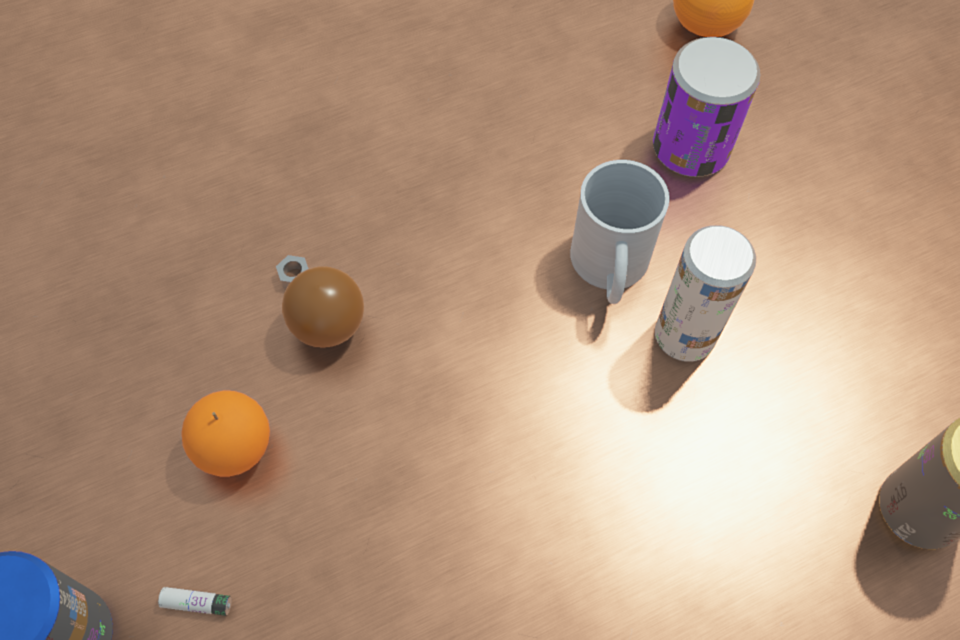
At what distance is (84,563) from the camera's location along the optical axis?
723 millimetres

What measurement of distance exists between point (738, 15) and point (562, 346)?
384mm

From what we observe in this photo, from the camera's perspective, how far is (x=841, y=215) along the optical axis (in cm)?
87.5

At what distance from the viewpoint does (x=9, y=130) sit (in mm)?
912

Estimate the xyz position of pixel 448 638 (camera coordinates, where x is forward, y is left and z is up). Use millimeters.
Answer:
(700, 23, -233)

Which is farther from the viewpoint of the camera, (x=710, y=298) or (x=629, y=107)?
(x=629, y=107)

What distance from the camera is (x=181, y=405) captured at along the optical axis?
783 millimetres

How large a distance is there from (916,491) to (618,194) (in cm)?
33.3

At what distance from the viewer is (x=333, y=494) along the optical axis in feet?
2.458

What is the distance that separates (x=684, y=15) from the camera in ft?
3.089

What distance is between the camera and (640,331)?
0.818 m

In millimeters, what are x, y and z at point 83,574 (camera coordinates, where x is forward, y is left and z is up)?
(719, 298, -191)

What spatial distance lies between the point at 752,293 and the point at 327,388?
37.5cm

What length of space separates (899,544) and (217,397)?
53.3 centimetres

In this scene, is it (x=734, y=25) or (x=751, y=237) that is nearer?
(x=751, y=237)

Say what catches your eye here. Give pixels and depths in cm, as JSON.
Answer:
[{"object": "battery", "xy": [195, 601], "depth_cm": 69.6}, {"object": "mug", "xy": [619, 207], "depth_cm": 84.3}]

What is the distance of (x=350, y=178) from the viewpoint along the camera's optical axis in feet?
2.918
